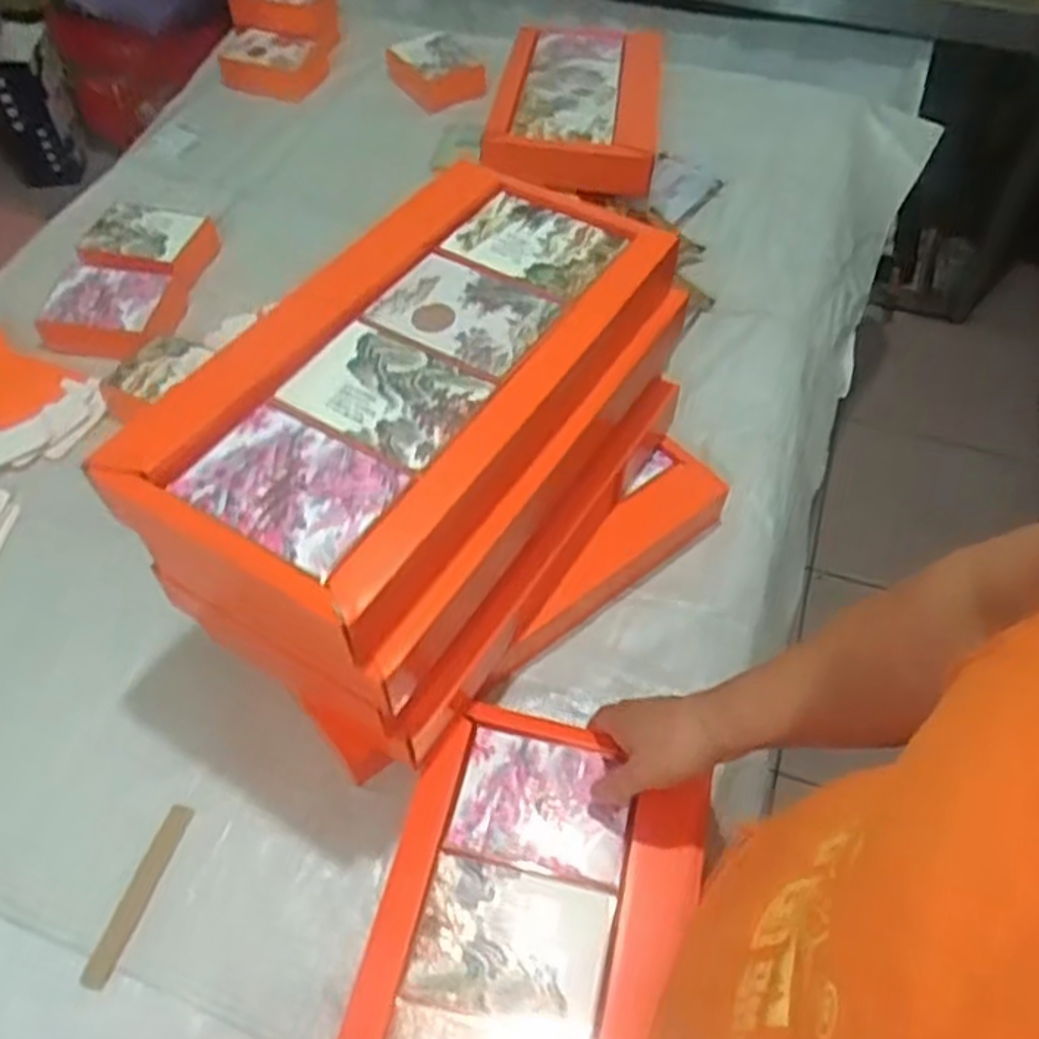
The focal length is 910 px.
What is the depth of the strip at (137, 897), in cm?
68.0
